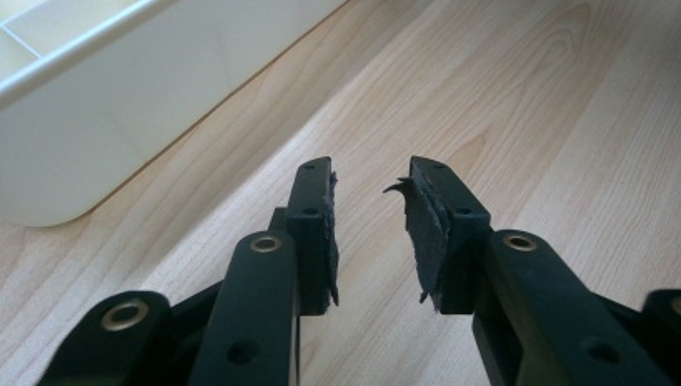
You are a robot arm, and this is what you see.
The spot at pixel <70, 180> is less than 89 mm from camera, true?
no
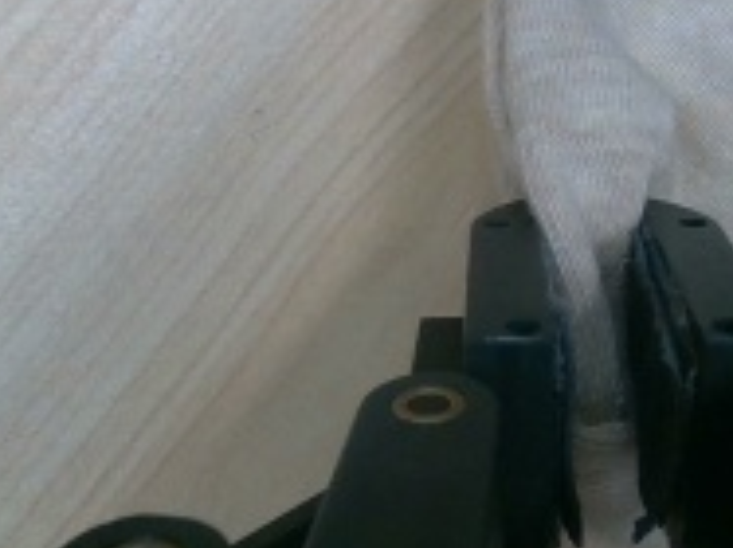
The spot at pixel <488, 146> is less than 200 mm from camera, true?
yes
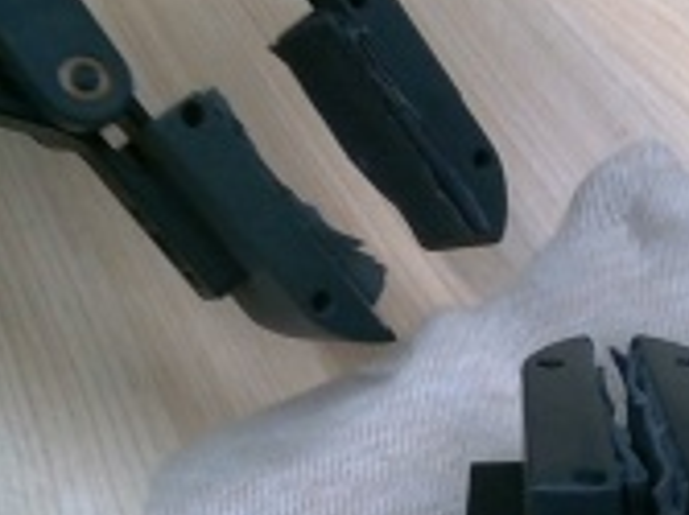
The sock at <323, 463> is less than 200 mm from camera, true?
yes
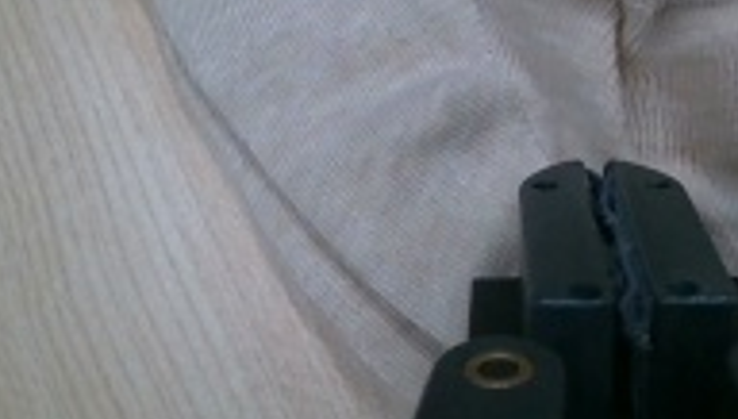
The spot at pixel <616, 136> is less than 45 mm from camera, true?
no
